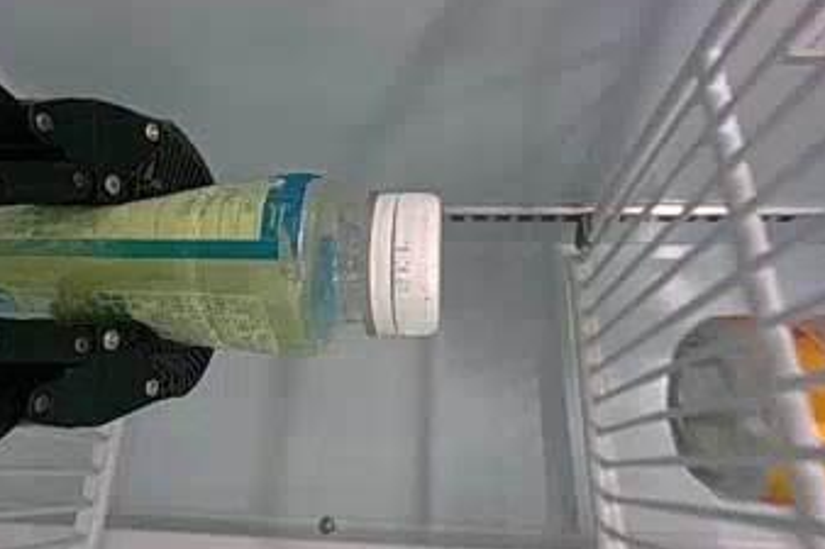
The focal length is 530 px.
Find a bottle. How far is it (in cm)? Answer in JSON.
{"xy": [245, 267], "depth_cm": 13.2}
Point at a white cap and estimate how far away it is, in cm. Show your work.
Pixel: (406, 213)
Endpoints: (405, 193), (405, 335)
Size in pixels = 335 − 193 = 142 px
True size ≈ 3.8 cm
Distance = focal length × true size / size in pixels = 530 × 3.8 / 142 = 14.2 cm
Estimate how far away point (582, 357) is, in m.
0.313
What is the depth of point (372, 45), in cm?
21.0
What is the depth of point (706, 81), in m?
0.181
